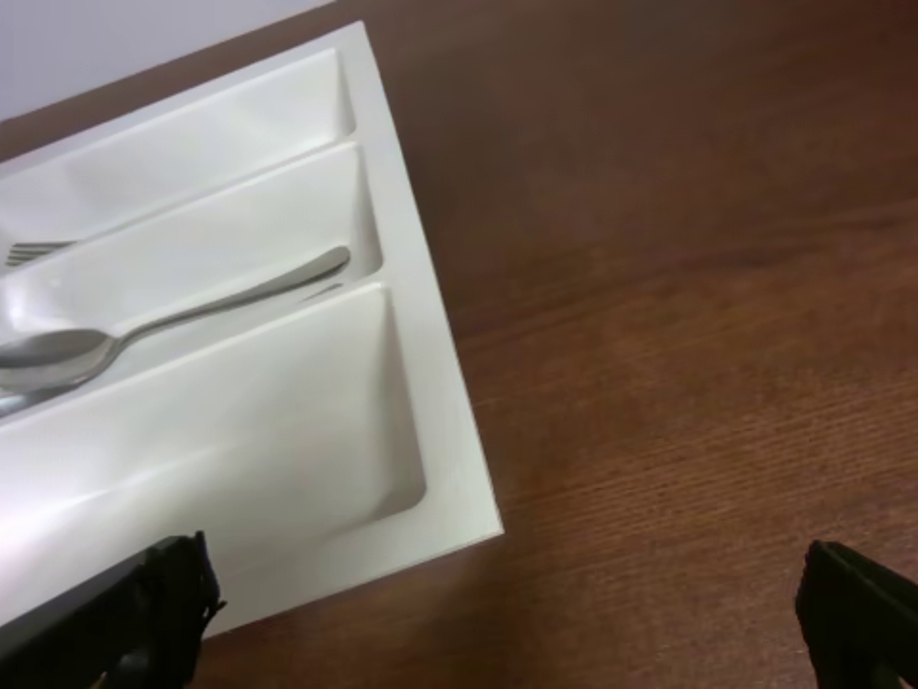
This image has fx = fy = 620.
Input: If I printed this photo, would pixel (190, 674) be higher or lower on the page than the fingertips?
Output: lower
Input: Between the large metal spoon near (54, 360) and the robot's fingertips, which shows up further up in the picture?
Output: the large metal spoon near (54, 360)
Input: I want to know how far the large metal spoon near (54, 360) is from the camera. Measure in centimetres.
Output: 30.9
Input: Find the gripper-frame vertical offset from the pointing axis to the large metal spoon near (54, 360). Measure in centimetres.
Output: down 6.6
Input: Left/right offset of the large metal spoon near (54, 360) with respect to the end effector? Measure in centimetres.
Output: left 22.4
